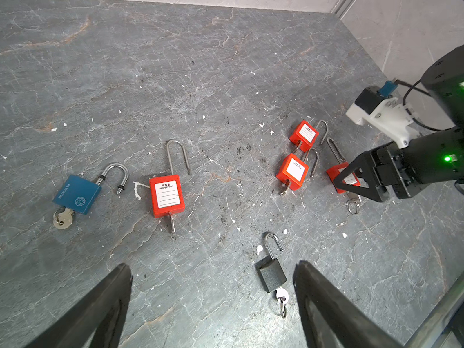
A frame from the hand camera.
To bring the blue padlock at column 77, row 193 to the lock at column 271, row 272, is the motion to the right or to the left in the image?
right
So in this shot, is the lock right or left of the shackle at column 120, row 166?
right
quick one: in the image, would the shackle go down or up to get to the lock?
down
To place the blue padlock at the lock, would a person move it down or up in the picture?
down
